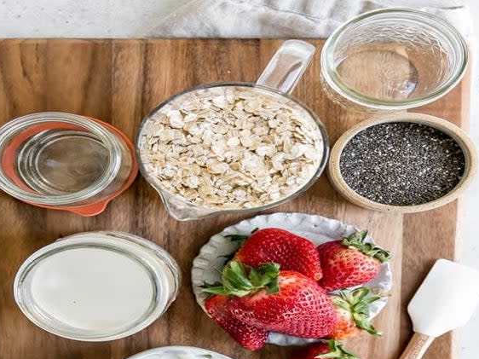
> Depth of the glass measuring cup @ (x=223, y=130) from the viewer?
63.7 cm
> Give me the depth of the spot at pixel (x=468, y=21).
70.2 cm
> depth from camera for the small glass jar @ (x=96, y=285)
63.8 cm
> How far is the wooden bowl @ (x=415, y=119) from me, looking through this camera?
65.7 cm
> From the camera, how far is the white ceramic bowl @ (x=291, y=223)?
66.7 cm
> Distance of the spot at pixel (x=30, y=54) from the lens?
68.1 cm
> Give the depth of the spot at pixel (x=369, y=153) relative to the camera.
66.3 cm
> What's the distance from my viewpoint to the spot at pixel (x=302, y=175)?
63.4 cm
